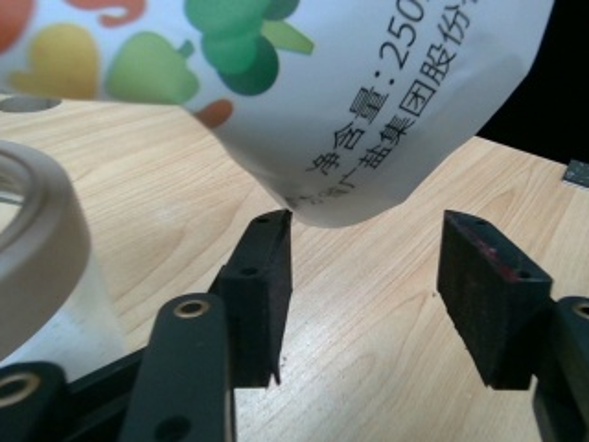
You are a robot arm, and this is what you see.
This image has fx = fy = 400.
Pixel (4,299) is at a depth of 7.3 centimeters.
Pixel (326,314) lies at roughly 18.6 centimeters from the camera.
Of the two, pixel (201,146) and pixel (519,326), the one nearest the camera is pixel (519,326).
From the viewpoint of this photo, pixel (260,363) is 8.0 centimeters away.
